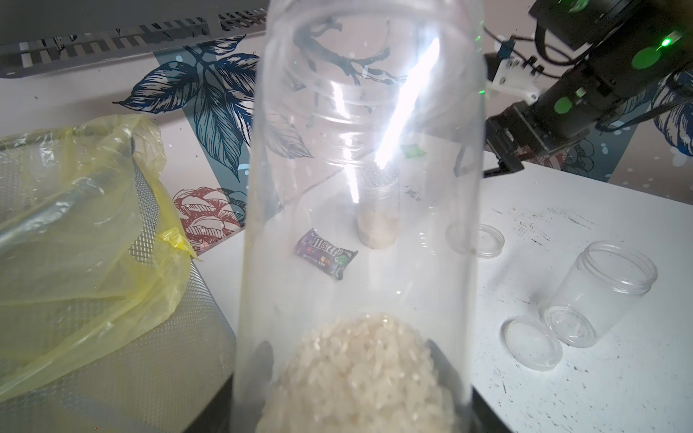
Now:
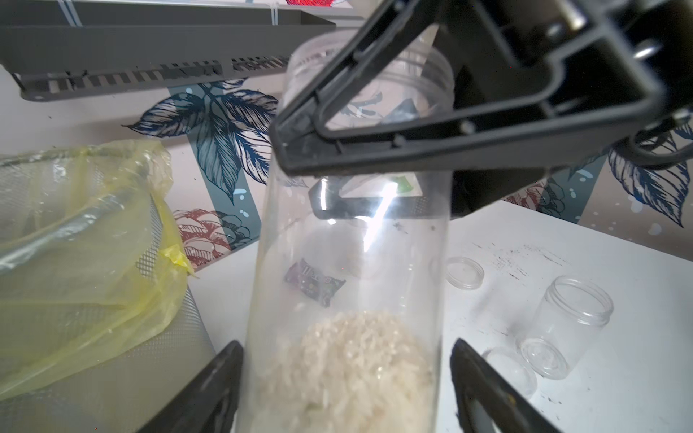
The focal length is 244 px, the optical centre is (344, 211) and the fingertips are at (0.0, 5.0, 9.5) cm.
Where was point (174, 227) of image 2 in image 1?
[172, 208]
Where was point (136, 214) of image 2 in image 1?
[119, 198]
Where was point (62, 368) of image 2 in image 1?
[62, 365]
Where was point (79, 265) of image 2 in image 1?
[57, 258]
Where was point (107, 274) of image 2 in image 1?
[92, 267]
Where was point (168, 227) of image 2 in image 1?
[166, 209]
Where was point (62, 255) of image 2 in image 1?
[34, 250]
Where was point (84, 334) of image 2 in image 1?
[81, 329]
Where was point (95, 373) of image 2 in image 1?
[103, 364]
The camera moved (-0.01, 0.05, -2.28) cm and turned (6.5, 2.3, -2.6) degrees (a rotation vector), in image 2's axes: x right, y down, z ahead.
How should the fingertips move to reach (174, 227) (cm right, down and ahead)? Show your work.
Match in image 1: (172, 208)
Lens distortion: small
Without the rotation = (172, 208) rotated by (-6.5, -2.3, 2.6) degrees = (156, 228)
Parallax in x = 156 - 174 = -18 px
Pixels from centre = 156 - 344 = -188 px
Depth = (focal length * move right - pixels from centre * move ahead) / parallax = (244 * (-0.01) - (-188) * (-2.28)) / (-18) = (-2.44 - 428.64) / (-18) = -431.08 / (-18) = 23.9 cm
Right of the camera = (x - centre x) * depth / focal length = (174 - 344) * 23.9 / 244 = -16.7 cm
Down from the camera = (y - centre y) * depth / focal length = (227 - 211) * 23.9 / 244 = 1.6 cm
Offset = (right, down, depth) - fingertips = (-16.7, 1.6, 23.9) - (0.0, 5.0, 9.5) = (-16.7, -3.4, 14.4) cm
Is that point where the fingertips would close? no
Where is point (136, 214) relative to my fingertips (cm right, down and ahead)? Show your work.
Match in image 1: (119, 198)
Lens distortion: small
Without the rotation = (119, 198) rotated by (-6.5, -2.3, 2.6) degrees = (101, 215)
Parallax in x = 101 - 136 = -35 px
Pixels from centre = 101 - 344 = -243 px
Depth = (focal length * move right - pixels from centre * move ahead) / parallax = (244 * (-0.01) - (-243) * (-2.28)) / (-35) = (-2.44 - 554.04) / (-35) = -556.48 / (-35) = 15.9 cm
Right of the camera = (x - centre x) * depth / focal length = (136 - 344) * 15.9 / 244 = -13.6 cm
Down from the camera = (y - centre y) * depth / focal length = (214 - 211) * 15.9 / 244 = 0.2 cm
Offset = (right, down, depth) - fingertips = (-13.6, 0.2, 15.9) - (0.0, 5.0, 9.5) = (-13.6, -4.8, 6.4) cm
Is that point where the fingertips would close? no
